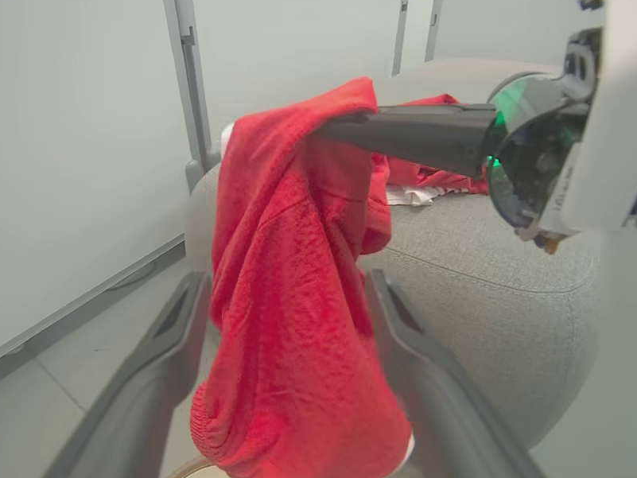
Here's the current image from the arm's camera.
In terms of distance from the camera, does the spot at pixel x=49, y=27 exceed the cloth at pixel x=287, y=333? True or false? true
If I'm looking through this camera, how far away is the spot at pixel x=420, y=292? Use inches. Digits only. 16.4
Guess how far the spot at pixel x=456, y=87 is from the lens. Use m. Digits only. 0.877
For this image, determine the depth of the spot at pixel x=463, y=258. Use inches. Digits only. 16.2
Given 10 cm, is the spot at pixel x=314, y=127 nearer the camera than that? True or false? false
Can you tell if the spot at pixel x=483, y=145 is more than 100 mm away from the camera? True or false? true
